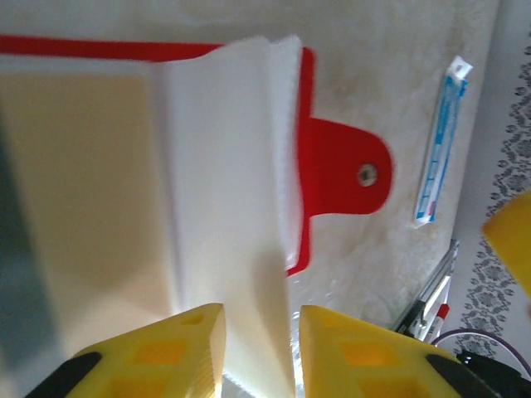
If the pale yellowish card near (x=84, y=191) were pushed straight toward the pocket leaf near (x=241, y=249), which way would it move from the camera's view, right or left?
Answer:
Right
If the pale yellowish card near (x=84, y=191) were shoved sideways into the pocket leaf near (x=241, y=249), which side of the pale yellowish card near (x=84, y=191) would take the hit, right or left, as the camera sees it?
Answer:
Right
